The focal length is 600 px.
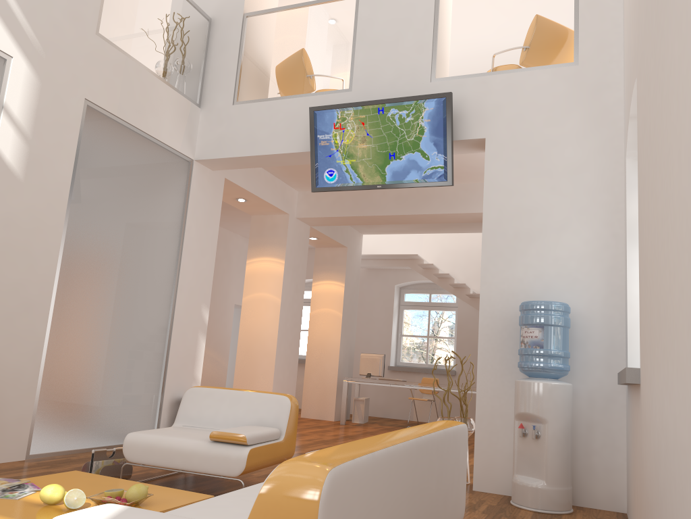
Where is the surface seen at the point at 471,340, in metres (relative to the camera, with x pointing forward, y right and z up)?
(11.37, 2.39, -1.53)

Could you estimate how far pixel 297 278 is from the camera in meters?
8.84

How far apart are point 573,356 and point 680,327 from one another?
3265 millimetres

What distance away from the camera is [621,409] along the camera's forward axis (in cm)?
451

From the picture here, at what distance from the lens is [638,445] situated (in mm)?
3188

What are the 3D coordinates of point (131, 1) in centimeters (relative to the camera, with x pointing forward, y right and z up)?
(570, -203, 245)

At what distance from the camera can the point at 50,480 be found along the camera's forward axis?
328 centimetres

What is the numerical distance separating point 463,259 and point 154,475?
836cm

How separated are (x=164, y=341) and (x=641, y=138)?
4794mm

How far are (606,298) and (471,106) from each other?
6.76ft

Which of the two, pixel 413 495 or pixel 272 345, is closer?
pixel 413 495

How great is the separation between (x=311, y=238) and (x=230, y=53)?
3978mm

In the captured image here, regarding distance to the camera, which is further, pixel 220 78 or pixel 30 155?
pixel 220 78

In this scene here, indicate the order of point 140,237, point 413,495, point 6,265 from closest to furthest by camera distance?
point 413,495
point 6,265
point 140,237

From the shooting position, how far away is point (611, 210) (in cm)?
482

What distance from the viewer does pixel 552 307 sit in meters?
4.44

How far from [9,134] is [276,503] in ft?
13.7

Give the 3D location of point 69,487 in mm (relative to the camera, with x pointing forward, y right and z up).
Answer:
(3159, -1455, -1202)

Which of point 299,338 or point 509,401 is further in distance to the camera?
point 299,338

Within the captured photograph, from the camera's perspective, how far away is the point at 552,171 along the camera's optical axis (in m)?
5.06

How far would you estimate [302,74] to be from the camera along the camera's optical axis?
625cm

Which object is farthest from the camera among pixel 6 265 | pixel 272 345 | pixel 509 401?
pixel 272 345

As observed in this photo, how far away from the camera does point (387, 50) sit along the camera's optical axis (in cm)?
590
